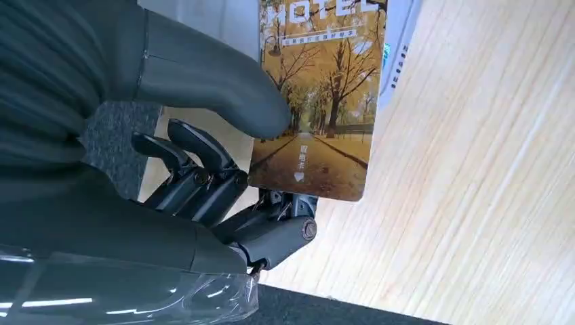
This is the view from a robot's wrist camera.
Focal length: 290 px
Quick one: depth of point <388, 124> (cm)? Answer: Looking through the camera, point <388, 124> is about 18.7 cm away.
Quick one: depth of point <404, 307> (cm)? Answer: Looking through the camera, point <404, 307> is about 22.6 cm away.
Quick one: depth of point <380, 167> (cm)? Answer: Looking through the camera, point <380, 167> is about 19.4 cm away.
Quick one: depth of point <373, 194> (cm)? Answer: Looking through the camera, point <373, 194> is about 19.9 cm away.
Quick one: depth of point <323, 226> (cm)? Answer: Looking through the camera, point <323, 226> is about 20.0 cm away.
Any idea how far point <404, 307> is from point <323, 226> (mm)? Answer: distance from point <404, 307> to point <323, 226> is roughly 99 mm
